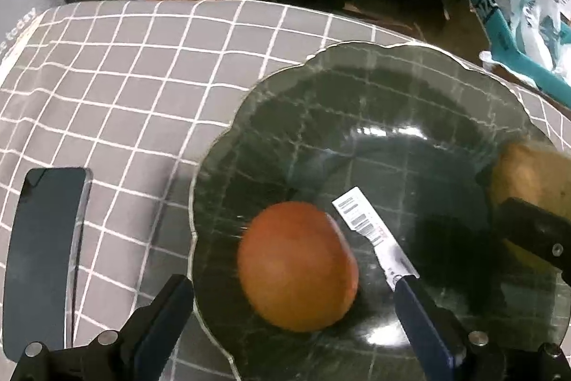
If x increases rightward in the image, is the image x of the orange near (299,265) minus the image x of the dark phone negative or positive?
positive
If the dark phone and the orange near (299,265) were packed into a tray keeping their left-to-right order from the photo, which end would the orange near (299,265) go in, left or right?
right
